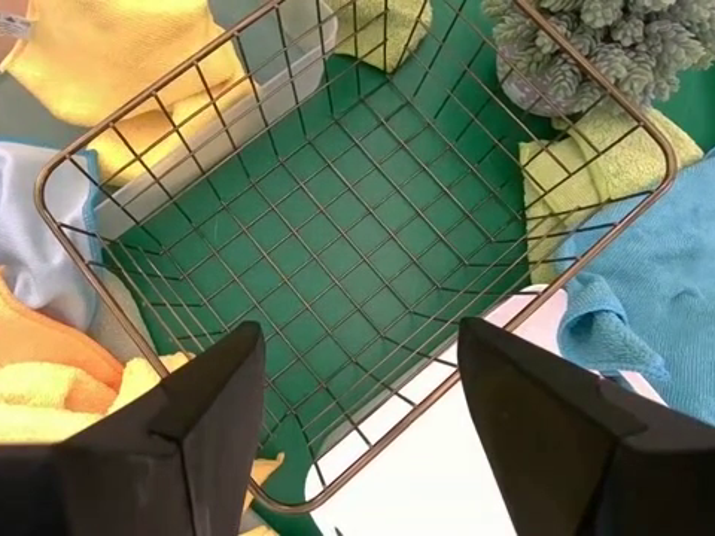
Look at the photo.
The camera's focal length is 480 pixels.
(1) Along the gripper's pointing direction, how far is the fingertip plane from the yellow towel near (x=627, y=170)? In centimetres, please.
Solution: ~25.1 cm
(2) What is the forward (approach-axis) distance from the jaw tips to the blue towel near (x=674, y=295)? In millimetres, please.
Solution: ~205 mm
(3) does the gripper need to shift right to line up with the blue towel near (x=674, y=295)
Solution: yes
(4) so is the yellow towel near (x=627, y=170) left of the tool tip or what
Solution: no
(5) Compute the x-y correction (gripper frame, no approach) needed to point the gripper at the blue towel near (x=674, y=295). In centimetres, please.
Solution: 23.7 cm to the right, 7.7 cm down
